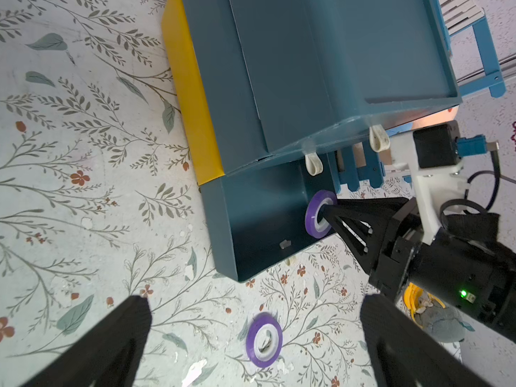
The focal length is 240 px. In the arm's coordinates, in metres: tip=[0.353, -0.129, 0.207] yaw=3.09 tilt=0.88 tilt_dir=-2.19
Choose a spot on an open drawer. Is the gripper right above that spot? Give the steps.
Open drawer: at (262, 219)
Going straight down, the gripper lands at: (159, 262)
Offset right in the image ≈ 0.131 m
Offset up in the image ≈ 0.047 m
Image right, in the arm's axes = (cos(yaw), sin(yaw)) = (cos(3.09), sin(3.09)) = (-0.999, 0.052)
Image up, in the arm's axes = (-sin(yaw), cos(yaw)) = (-0.052, -0.999)
Move = offset right × image right + offset up × image up = 0.131 × (-0.999, 0.052) + 0.047 × (-0.052, -0.999) = (-0.133, -0.040) m
New position = tip + move = (0.353, -0.129) + (-0.133, -0.040) = (0.220, -0.169) m
Length of the move = √((-0.133)² + (-0.040)²) = 0.139 m
Lined up (within 0.02 m)? 0.139 ≥ 0.02, so no
